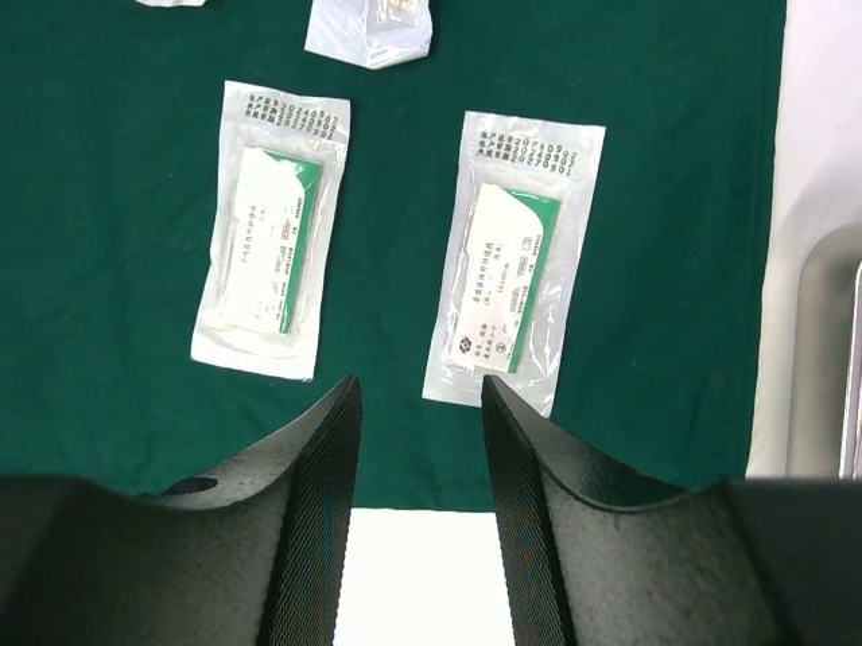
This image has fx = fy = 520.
Fingertips to the pouch near (x=509, y=294): how far?
(a) 14 centimeters (b) 10 centimeters
b
